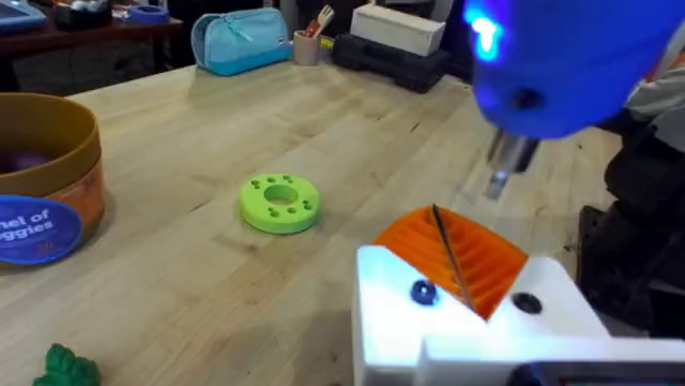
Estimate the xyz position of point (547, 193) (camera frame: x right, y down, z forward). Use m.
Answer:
(0.305, -0.005, 0.571)

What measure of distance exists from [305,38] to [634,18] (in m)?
0.80

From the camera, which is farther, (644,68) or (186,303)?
(186,303)

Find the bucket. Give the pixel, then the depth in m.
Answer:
[48, 183], 0.286 m

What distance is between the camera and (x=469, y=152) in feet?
2.09

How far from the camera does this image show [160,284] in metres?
0.33

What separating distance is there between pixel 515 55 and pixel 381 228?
364 mm

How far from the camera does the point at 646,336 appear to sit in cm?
36.5

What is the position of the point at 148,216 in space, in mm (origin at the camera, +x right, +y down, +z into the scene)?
(-193, 19, 393)

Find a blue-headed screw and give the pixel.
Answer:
[423,292]

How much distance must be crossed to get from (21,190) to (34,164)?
0.346 ft

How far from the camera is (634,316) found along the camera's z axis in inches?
14.90

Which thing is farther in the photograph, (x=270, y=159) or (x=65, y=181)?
(x=270, y=159)

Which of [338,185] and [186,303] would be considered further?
[338,185]

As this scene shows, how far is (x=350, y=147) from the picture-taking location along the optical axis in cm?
58.3

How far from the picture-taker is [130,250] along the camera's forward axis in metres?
0.35

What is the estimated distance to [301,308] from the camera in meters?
0.34

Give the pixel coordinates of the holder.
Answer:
(471, 338)

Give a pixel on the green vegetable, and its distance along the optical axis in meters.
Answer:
(64, 367), 0.237 meters

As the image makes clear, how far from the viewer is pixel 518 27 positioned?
80 mm

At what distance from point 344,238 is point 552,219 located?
296mm
